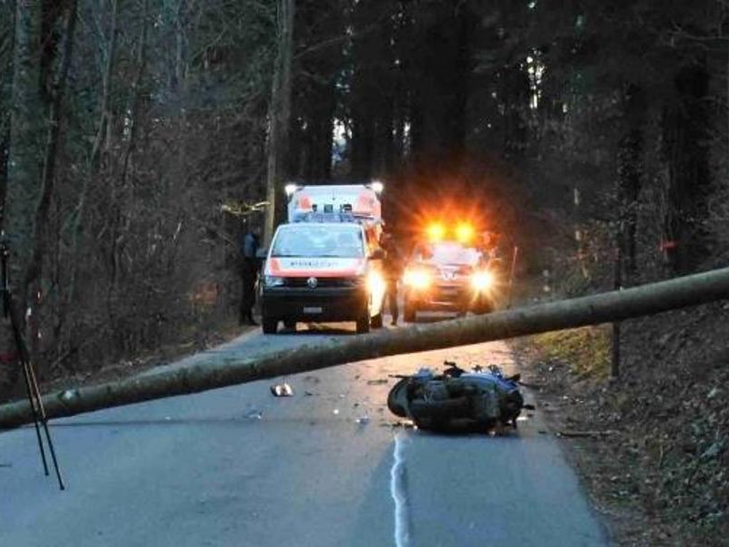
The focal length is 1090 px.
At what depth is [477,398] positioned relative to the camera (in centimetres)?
1030

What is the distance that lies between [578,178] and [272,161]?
884 centimetres

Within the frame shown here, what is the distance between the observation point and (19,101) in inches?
461

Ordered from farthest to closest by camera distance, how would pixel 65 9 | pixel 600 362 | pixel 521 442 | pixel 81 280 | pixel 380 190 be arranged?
pixel 380 190 > pixel 81 280 > pixel 600 362 > pixel 65 9 > pixel 521 442

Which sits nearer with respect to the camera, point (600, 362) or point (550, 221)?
point (600, 362)

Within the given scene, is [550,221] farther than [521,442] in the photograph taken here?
Yes

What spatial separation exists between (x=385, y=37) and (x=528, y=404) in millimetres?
34674

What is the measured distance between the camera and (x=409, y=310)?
26.9 meters

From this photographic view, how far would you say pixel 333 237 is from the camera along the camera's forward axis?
22.4 m

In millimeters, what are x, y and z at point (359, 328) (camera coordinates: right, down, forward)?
(-98, 1095, 21655)

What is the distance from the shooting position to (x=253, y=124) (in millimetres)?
31492

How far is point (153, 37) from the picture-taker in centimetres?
2232

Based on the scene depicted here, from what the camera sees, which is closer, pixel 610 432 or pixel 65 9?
pixel 610 432

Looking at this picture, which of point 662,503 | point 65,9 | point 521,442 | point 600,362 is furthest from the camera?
point 600,362

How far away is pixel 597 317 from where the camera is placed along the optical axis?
10.0 metres

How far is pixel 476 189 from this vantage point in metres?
47.7

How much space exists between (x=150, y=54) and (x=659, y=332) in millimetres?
12294

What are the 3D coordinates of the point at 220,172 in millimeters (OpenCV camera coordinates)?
(-3471, -2422, 26327)

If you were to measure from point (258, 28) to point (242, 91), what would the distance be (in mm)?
4478

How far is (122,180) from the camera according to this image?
1949 cm

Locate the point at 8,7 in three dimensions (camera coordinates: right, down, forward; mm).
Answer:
(-4606, -3440, 14263)

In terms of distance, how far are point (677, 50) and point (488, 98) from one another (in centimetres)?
3608

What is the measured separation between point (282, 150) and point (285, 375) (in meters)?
20.3
